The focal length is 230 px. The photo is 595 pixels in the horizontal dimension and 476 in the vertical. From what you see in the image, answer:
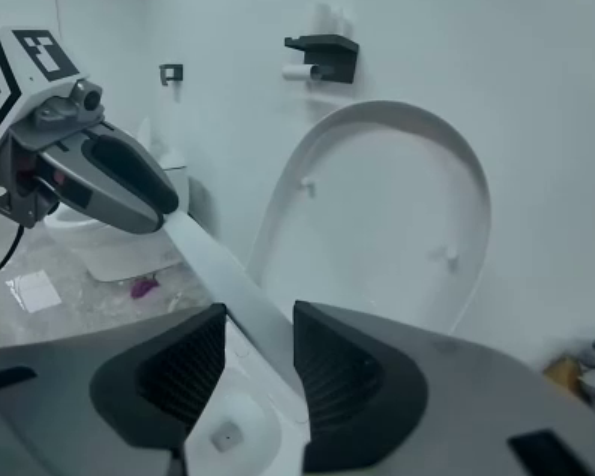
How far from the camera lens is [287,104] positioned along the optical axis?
2.156ft

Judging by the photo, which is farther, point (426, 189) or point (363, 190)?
point (363, 190)

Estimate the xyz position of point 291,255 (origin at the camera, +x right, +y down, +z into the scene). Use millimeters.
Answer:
(-12, 38, 498)

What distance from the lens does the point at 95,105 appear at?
12.4cm

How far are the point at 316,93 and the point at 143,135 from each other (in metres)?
0.875

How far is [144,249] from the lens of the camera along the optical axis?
1.087 meters

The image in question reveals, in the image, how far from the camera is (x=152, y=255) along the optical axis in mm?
1138

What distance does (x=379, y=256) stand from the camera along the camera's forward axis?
0.383 meters

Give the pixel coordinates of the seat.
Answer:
(225,280)

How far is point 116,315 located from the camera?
2.968 feet

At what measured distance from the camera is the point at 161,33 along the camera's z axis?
1.071 m

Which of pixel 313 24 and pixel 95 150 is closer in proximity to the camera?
pixel 95 150

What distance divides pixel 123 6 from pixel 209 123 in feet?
6.211

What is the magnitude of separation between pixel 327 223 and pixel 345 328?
346mm

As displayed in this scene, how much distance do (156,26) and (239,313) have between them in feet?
7.242

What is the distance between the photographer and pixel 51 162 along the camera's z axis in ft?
0.298

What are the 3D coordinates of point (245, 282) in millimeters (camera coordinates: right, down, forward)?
(-30, 27, 133)

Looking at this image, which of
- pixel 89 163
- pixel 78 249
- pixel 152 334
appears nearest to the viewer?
pixel 152 334
